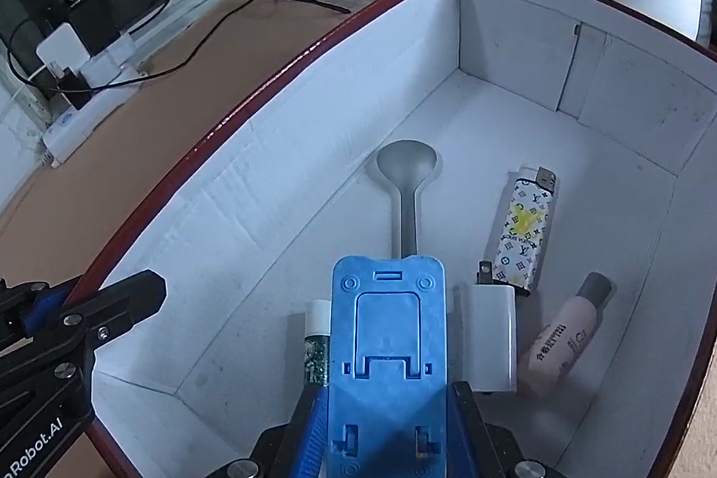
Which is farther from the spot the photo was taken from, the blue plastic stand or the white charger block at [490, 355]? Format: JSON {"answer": "white charger block"}
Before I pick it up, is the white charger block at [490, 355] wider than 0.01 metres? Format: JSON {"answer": true}
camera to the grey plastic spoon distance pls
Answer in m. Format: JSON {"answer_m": 0.239}
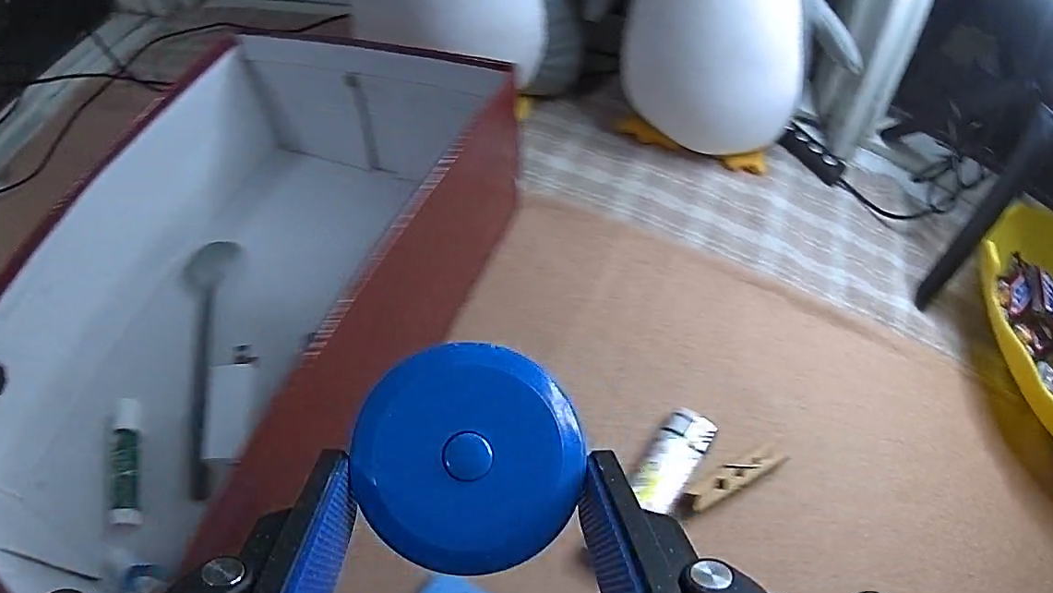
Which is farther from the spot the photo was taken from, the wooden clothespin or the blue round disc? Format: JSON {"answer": "wooden clothespin"}
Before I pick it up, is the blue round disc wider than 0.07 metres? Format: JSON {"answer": false}
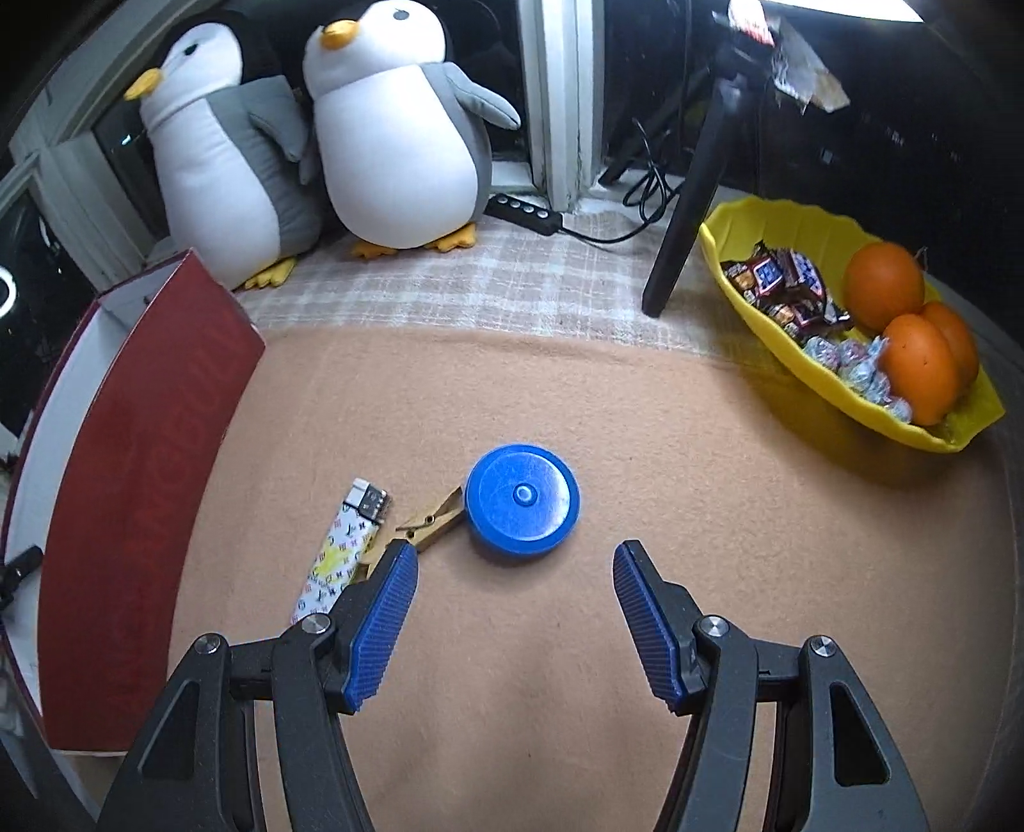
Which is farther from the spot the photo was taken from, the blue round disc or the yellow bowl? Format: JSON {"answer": "yellow bowl"}
